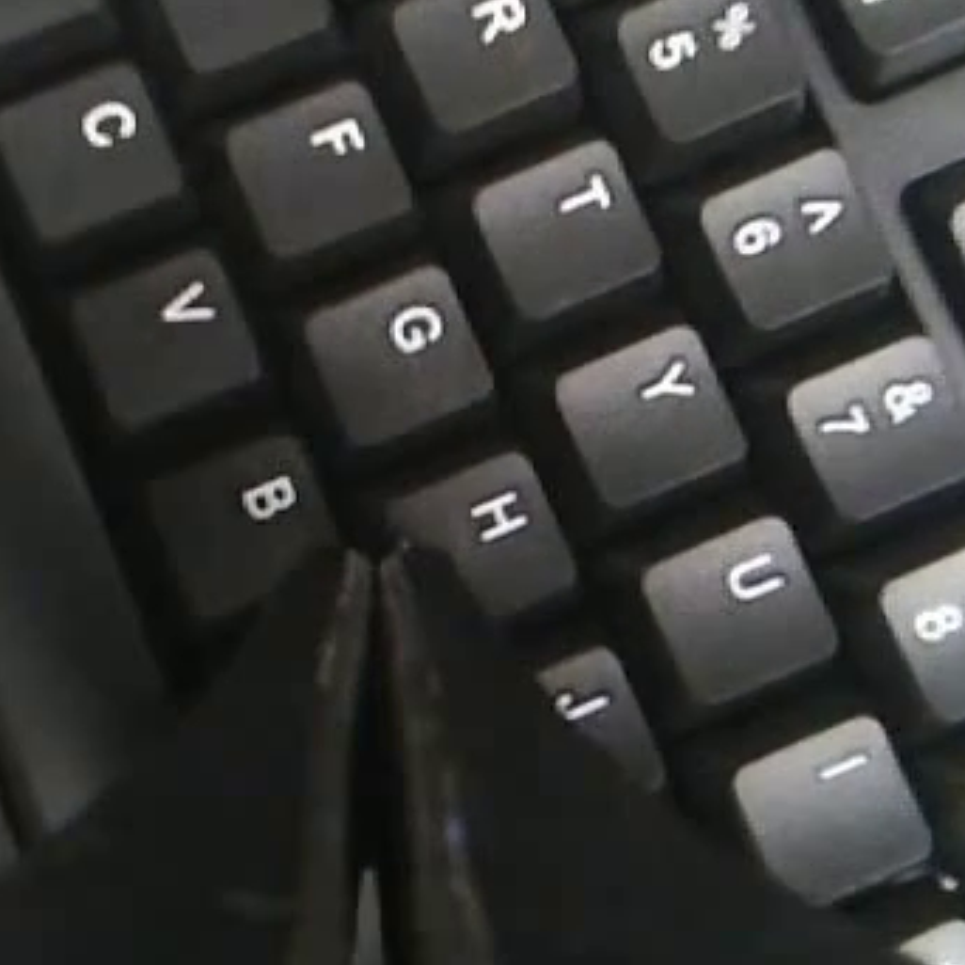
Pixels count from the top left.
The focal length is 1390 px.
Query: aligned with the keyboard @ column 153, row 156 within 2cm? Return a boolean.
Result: False
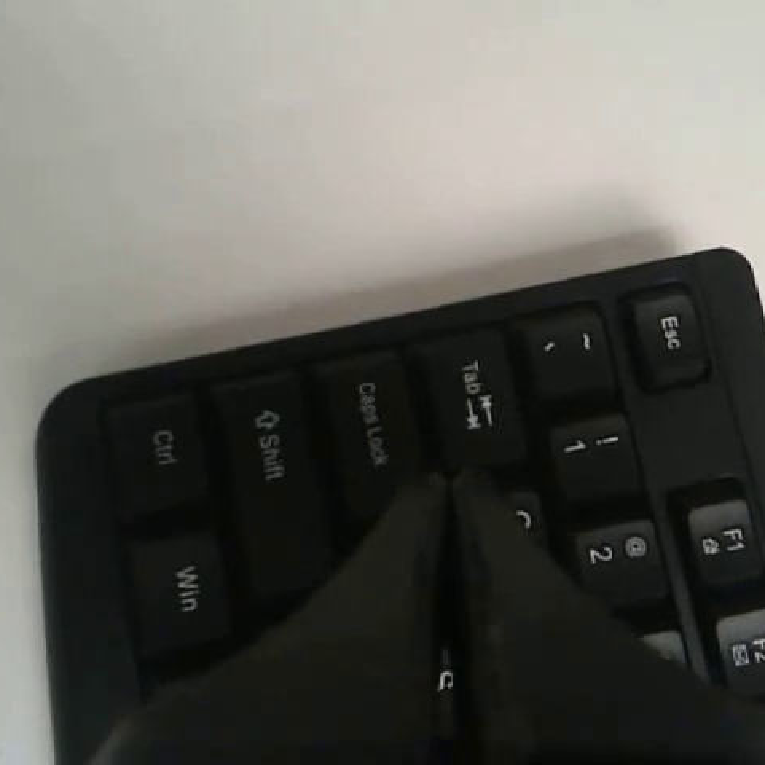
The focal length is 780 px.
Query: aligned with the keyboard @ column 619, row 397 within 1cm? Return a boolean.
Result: False
